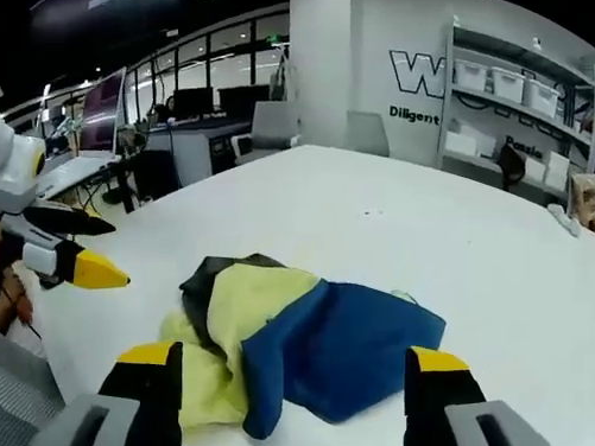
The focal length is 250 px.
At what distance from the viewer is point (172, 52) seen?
3728 mm

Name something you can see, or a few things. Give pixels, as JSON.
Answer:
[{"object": "shelving", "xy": [540, 116]}]

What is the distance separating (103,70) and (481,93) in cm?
698.6

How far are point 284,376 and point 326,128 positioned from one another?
8.273 feet

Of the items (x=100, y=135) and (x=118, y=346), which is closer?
(x=118, y=346)

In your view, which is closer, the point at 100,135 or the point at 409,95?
the point at 100,135

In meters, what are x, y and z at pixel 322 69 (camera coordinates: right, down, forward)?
(0.266, -1.566, 2.194)

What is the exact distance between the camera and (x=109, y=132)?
0.473 m

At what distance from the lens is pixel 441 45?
1739 millimetres

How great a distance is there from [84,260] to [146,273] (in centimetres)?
21.6

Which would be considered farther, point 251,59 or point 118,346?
point 251,59

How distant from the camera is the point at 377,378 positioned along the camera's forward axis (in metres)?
0.180

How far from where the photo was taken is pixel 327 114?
2375mm

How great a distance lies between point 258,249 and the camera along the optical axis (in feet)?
1.306

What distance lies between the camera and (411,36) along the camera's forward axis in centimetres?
184.2

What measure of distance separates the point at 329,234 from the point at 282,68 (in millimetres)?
2457

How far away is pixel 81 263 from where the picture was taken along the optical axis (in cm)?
13.4

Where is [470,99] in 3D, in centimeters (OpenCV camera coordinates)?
(172.9, -125.1, 182.2)
